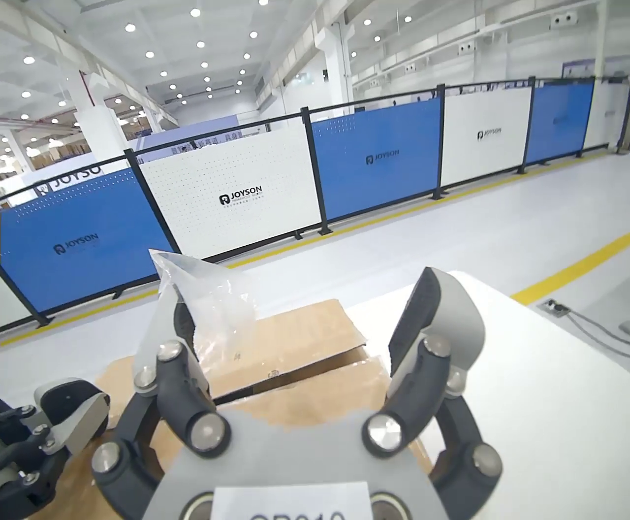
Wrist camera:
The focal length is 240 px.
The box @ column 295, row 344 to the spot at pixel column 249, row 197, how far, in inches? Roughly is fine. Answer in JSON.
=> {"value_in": 85}
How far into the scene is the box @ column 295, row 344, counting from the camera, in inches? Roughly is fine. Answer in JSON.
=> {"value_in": 10}
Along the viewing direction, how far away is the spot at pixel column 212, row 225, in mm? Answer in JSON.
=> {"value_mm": 2237}
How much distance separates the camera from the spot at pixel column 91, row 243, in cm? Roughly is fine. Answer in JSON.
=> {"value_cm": 203}
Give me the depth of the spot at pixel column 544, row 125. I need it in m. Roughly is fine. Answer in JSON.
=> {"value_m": 2.69}
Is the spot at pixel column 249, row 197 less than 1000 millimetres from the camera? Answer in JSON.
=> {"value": false}
